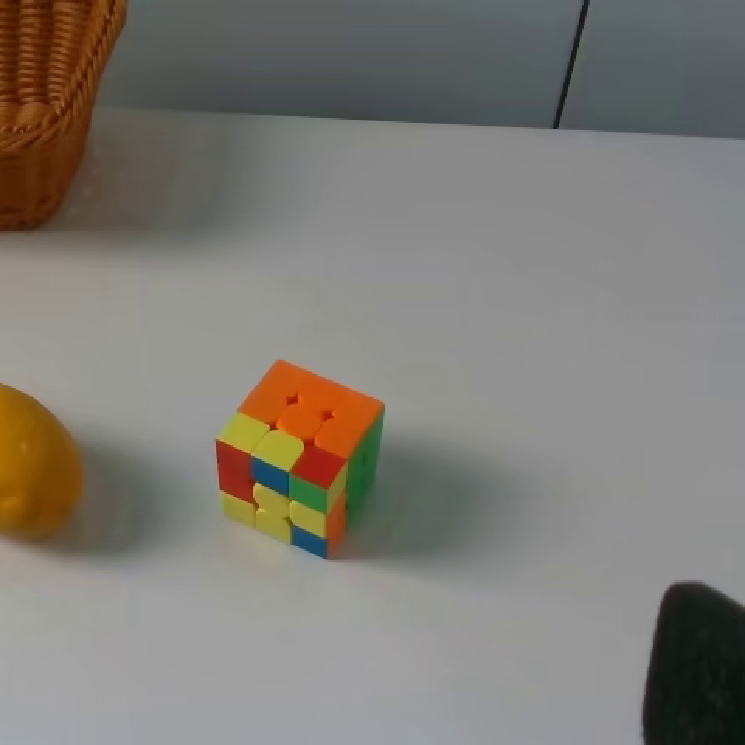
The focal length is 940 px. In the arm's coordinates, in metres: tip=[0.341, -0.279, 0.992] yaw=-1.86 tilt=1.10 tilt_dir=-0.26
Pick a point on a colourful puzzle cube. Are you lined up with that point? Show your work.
Colourful puzzle cube: pixel (298, 457)
Going straight down, the gripper lands: below the picture
Error right in the picture ≈ 0.016 m
Error up in the picture ≈ 0.166 m
Picture right, in the arm's axes = (cos(yaw), sin(yaw)) = (cos(-1.86), sin(-1.86)) = (-0.285, -0.958)
Picture up, in the arm's axes = (-sin(yaw), cos(yaw)) = (0.958, -0.285)
Move = error right * picture right + error up * picture up = 0.016 * (-0.285, -0.958) + 0.166 * (0.958, -0.285) = (0.154, -0.063) m
Goal = tip + move = (0.341, -0.279) + (0.154, -0.063) = (0.495, -0.342) m
Distance to move = sqrt(0.154^2 + (-0.063)^2) = 0.166 m
Lined up (within 0.02 m)? 0.166 >= 0.02, so no
